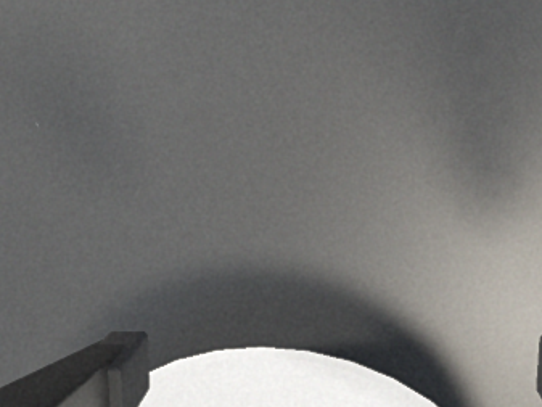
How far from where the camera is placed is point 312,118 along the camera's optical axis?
6.96 inches

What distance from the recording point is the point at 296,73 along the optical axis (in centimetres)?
17.4

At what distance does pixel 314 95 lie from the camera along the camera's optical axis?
6.88 inches

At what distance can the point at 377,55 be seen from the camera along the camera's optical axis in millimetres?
167

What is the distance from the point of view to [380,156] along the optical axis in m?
0.177

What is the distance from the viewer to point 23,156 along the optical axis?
0.199m

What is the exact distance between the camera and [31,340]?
0.724 feet

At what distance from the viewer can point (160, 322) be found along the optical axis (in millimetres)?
209

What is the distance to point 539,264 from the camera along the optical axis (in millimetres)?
177

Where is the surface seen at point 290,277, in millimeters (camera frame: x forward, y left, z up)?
(195, -6, -22)
